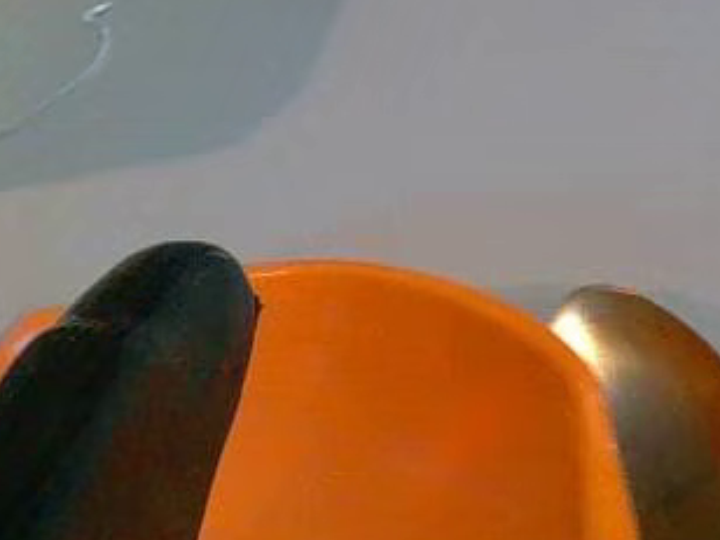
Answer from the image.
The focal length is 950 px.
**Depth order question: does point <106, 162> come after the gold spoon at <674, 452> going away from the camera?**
yes

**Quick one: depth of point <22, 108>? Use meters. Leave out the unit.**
0.478

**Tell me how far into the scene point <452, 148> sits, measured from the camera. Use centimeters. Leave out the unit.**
27.4

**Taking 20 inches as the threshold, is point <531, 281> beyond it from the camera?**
no

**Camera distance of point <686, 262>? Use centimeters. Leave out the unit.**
20.5

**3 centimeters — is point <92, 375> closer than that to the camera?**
no

